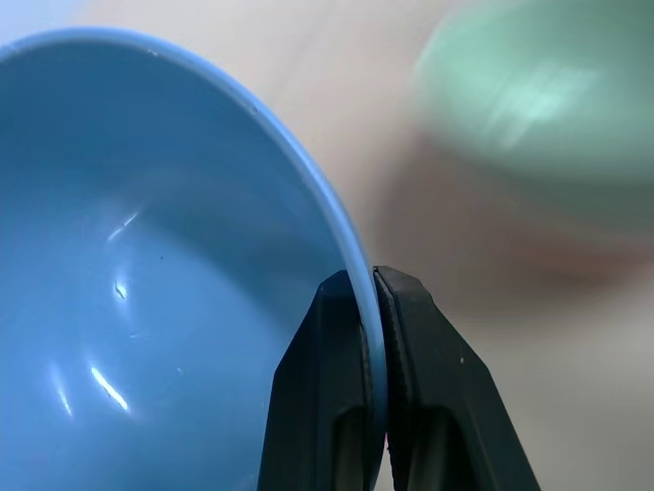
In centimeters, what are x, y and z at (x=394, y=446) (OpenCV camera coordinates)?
(1.1, 3.2, 6.5)

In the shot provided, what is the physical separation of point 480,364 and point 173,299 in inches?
3.86

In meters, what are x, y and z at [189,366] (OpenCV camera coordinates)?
(-0.044, 0.038, 0.127)

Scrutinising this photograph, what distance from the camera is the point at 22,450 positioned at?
0.129 metres

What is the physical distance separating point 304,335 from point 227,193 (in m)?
0.061

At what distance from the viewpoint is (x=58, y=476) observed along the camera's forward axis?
0.129 metres

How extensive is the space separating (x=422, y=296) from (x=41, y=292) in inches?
5.15

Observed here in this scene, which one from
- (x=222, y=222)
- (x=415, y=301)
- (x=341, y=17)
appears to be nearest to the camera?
(x=415, y=301)

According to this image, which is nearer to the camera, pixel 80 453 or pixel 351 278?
pixel 351 278

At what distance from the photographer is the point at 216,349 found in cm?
12.4

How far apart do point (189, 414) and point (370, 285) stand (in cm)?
8.8

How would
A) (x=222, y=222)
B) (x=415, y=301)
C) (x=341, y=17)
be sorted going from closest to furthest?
1. (x=415, y=301)
2. (x=222, y=222)
3. (x=341, y=17)

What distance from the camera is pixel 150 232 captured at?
0.431 ft

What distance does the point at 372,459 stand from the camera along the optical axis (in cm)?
6.4

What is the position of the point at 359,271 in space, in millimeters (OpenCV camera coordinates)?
(6, 4, 74)

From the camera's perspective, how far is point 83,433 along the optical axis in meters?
0.132

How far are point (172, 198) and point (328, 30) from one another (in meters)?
0.279

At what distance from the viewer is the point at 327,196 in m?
0.075

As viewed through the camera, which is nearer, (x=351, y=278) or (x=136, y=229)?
(x=351, y=278)

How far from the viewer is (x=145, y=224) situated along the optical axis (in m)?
0.132

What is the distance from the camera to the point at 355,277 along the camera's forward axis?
0.073 meters

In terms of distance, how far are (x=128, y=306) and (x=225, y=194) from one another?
0.053 metres

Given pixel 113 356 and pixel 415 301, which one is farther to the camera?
pixel 113 356
